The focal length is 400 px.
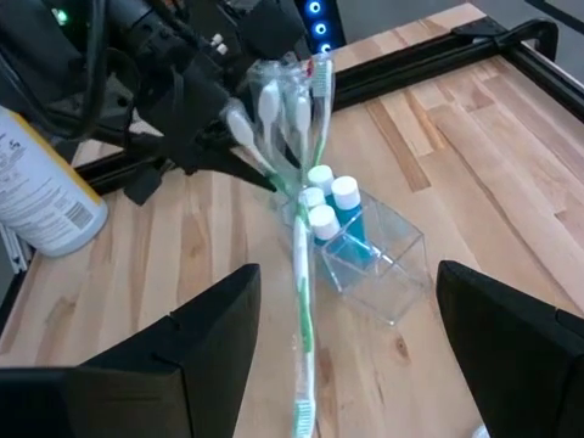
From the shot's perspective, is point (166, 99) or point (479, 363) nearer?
point (479, 363)

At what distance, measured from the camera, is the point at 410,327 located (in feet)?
1.104

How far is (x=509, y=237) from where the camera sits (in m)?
0.359

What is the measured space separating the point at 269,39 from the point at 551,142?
0.334 meters

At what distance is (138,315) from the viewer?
44.7 centimetres

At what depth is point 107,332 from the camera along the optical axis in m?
0.444

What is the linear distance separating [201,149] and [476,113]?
358 mm

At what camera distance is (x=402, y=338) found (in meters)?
0.333

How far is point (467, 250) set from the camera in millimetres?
365

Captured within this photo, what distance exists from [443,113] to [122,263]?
0.452 metres

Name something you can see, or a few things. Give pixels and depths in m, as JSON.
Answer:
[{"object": "white labelled bottle", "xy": [6, 153], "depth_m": 0.455}]

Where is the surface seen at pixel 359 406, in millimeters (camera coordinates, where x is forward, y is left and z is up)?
(310, -54, -149)

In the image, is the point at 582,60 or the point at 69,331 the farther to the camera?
the point at 582,60

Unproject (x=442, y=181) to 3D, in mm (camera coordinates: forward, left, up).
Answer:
(429, -167, 41)

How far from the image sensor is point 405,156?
473 mm

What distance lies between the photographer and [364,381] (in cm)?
32.1

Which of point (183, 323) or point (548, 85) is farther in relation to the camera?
point (548, 85)

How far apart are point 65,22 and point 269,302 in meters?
0.281
